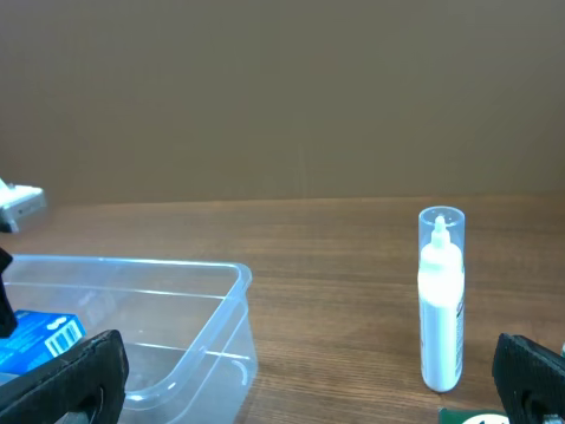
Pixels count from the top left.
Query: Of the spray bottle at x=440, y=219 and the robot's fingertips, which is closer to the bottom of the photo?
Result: The robot's fingertips are nearer the bottom of the photo than the spray bottle at x=440, y=219.
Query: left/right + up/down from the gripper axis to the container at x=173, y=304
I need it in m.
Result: The gripper should go 0.135 meters to the left and 0.150 meters down.
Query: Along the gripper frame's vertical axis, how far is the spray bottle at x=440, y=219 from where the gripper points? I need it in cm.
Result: The gripper should go 3.8 centimeters down.
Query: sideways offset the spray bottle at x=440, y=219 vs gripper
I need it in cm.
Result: From here, 7.7 centimeters to the right.
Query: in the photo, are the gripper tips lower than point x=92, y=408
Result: No.
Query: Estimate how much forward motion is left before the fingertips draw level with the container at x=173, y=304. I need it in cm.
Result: 20.7 centimeters in the pointing direction.
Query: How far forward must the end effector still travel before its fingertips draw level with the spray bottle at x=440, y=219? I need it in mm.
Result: The spray bottle at x=440, y=219: 153 millimeters.
